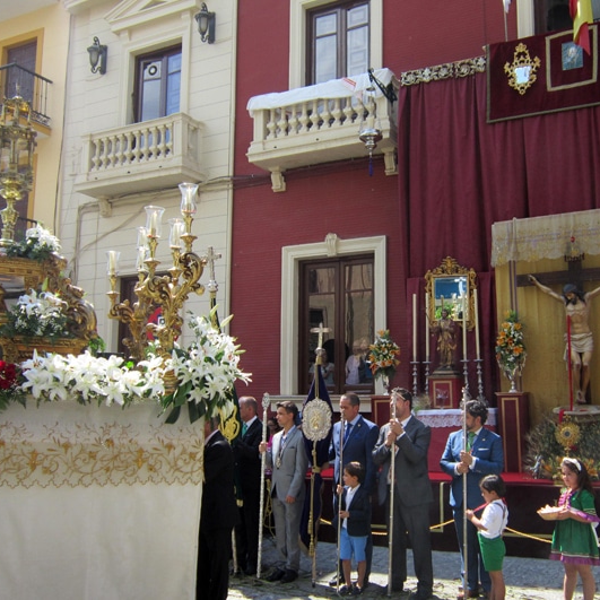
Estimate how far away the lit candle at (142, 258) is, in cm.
634.0
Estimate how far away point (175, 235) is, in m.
5.93
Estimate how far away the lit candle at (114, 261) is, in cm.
662.7
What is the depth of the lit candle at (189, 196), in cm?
588.7
